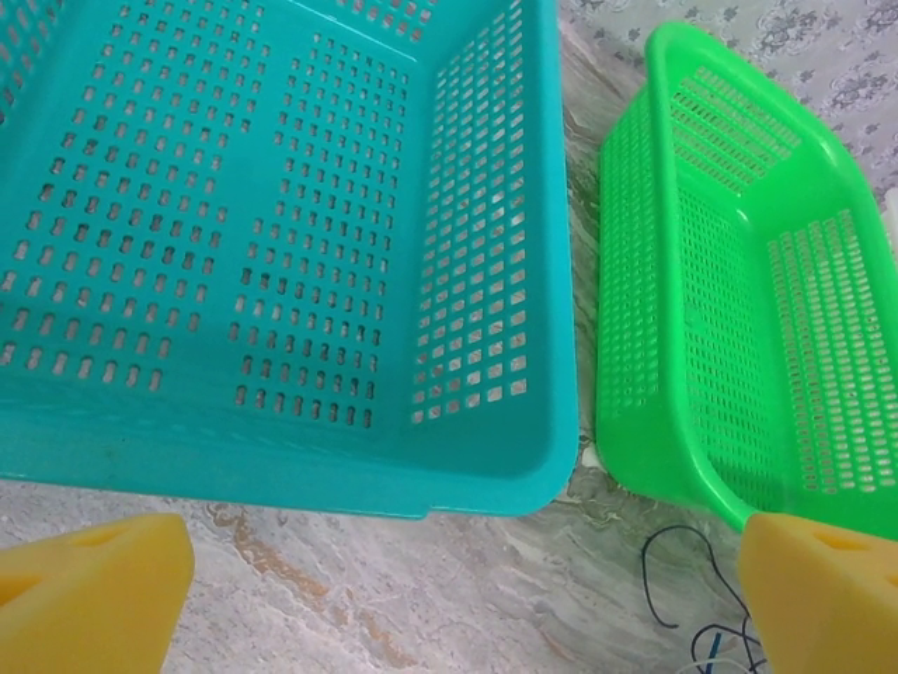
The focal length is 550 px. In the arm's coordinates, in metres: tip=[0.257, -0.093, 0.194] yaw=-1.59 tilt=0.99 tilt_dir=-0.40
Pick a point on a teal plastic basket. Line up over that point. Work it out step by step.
Teal plastic basket: at (285, 249)
Where the gripper would land: (255, 575)
Offset right in the image ~ -0.011 m (as if seen from straight overhead; perspective puts the point's pixel right of the landing spot)
Offset up in the image ~ 0.158 m
Image right, in the arm's axes = (cos(yaw), sin(yaw)) = (cos(-1.59), sin(-1.59)) = (-0.019, -1.000)
Image up, in the arm's axes = (-sin(yaw), cos(yaw)) = (1.000, -0.019)
Move = offset right * image right + offset up * image up = -0.011 * (-0.019, -1.000) + 0.158 * (1.000, -0.019) = (0.158, 0.008) m
New position = tip + move = (0.257, -0.093) + (0.158, 0.008) = (0.415, -0.085) m
Distance to move = sqrt(0.158**2 + 0.008**2) = 0.158 m
Lined up before the move (within 0.02 m)? 0.158 >= 0.02, so no
